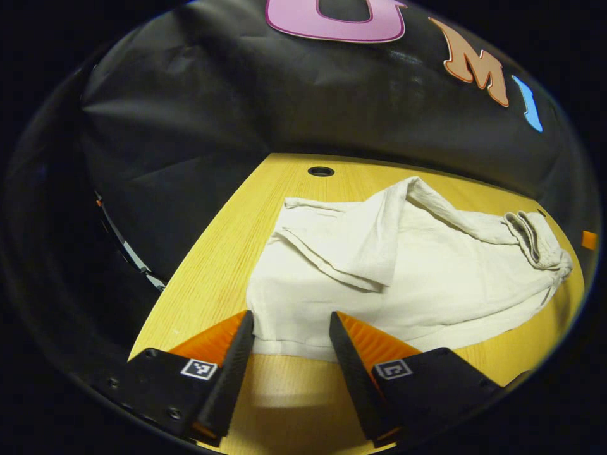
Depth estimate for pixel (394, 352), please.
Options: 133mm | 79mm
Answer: 79mm
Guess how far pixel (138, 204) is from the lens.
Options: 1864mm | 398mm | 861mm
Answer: 398mm
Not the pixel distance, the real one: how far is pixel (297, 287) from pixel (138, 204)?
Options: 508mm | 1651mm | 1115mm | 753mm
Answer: 508mm
